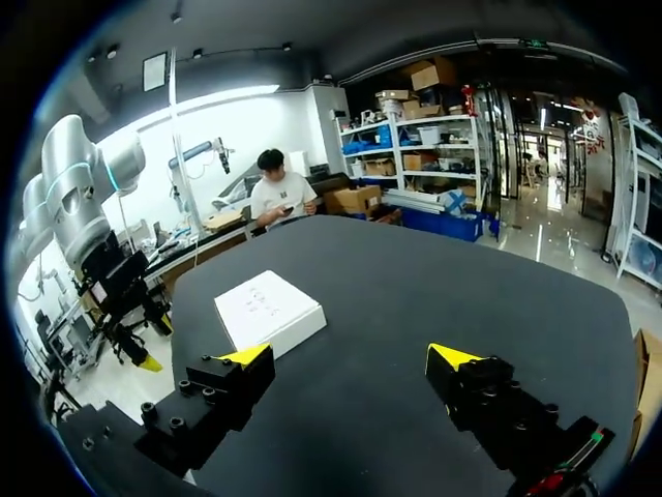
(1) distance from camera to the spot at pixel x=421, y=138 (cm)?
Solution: about 239.2 cm
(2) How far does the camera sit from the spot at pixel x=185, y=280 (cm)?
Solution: about 62.6 cm
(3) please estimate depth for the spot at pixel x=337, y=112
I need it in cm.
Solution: about 327.5 cm
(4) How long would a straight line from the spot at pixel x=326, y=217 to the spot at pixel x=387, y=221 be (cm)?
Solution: about 146.1 cm
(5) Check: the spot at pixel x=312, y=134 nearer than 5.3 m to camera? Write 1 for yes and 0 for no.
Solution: 1
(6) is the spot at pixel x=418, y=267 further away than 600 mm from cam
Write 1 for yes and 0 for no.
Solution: 0
